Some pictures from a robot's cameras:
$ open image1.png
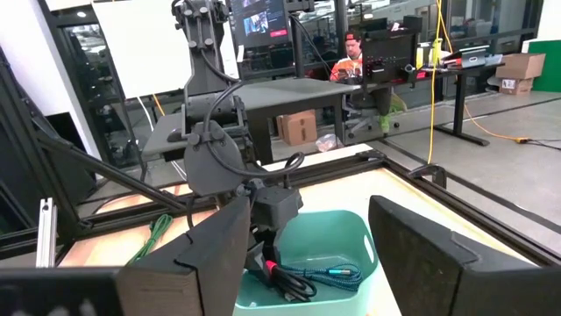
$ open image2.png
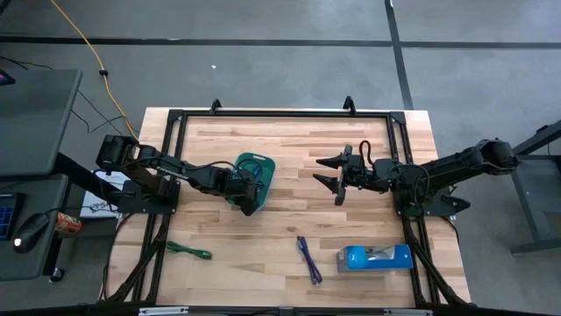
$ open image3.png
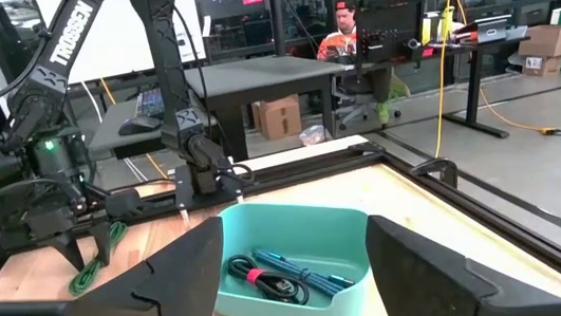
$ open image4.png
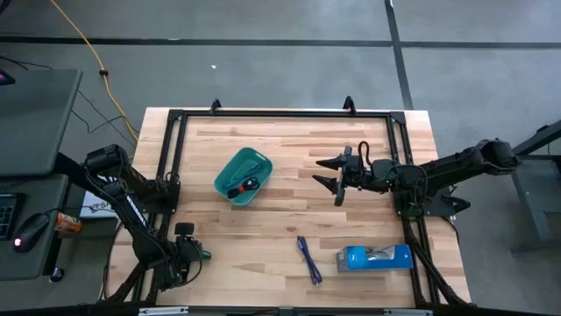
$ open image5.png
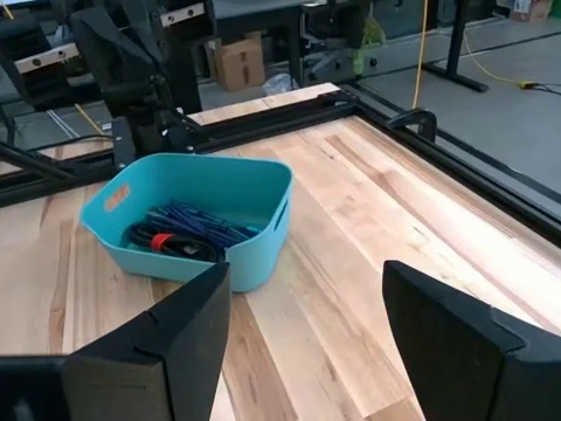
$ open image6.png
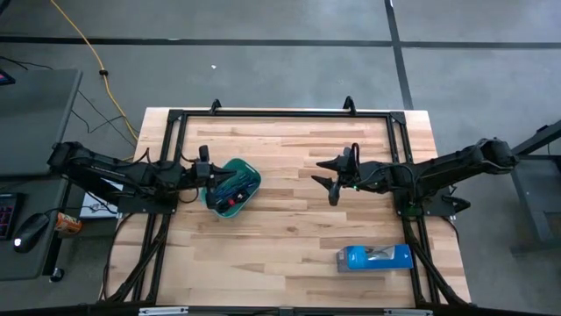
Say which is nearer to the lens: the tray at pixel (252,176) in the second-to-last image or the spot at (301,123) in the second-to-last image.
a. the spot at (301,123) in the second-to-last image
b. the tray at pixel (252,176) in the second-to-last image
b
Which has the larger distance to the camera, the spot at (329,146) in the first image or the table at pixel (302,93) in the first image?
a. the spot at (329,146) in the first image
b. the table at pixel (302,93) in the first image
a
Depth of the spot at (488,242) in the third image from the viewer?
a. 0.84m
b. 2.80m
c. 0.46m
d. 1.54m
c
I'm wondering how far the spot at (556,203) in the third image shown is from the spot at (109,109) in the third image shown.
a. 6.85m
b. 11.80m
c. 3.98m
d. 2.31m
d
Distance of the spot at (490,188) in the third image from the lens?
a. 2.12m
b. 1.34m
a
